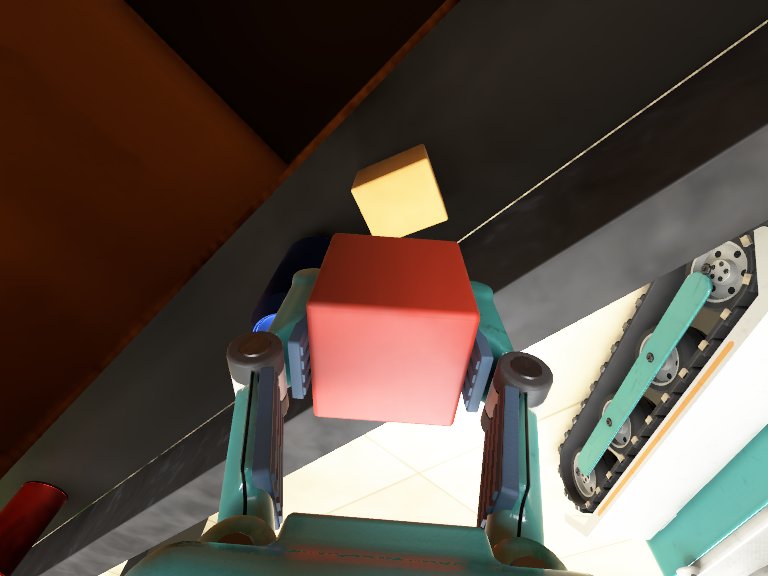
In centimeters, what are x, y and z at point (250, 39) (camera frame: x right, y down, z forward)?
(-9.6, -17.8, 25.8)

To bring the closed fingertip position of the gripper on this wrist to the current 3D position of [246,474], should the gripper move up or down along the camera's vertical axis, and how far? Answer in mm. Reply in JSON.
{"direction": "down", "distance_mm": 25}

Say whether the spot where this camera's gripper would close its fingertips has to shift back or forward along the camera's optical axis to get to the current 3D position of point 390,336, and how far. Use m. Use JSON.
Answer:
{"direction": "back", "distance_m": 0.030}

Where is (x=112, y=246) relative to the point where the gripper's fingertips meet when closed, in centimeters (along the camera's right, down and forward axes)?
(-10.8, -2.8, 0.4)

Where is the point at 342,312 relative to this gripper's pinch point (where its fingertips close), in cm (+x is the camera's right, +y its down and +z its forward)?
(-1.4, -0.5, -3.4)

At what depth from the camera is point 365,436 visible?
703 millimetres

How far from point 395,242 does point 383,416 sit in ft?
0.208

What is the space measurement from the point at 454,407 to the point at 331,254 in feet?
0.220

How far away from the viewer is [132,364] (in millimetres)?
444

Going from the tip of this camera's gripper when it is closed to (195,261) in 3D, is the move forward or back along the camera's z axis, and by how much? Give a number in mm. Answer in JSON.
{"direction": "forward", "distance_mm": 33}

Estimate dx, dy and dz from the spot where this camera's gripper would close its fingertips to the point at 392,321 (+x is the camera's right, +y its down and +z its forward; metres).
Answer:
(0.000, -0.002, -0.033)

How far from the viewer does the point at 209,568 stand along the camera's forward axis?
4.6 centimetres

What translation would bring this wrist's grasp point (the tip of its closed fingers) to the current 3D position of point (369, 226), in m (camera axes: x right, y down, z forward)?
(-0.014, -0.060, 0.144)

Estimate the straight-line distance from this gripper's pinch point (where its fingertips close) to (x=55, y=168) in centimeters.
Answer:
14.2

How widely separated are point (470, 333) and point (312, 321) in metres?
0.046

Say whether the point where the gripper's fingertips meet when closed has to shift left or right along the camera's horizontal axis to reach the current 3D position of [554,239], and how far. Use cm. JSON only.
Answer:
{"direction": "right", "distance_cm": 11.3}

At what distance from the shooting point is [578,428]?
0.651 metres

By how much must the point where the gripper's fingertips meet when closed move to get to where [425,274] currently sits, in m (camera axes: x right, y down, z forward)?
(0.011, -0.016, -0.017)

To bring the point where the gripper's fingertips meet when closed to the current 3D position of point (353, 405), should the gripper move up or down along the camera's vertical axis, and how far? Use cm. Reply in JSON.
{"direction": "down", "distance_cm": 2.8}

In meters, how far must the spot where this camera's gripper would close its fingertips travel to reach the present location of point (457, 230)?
0.217
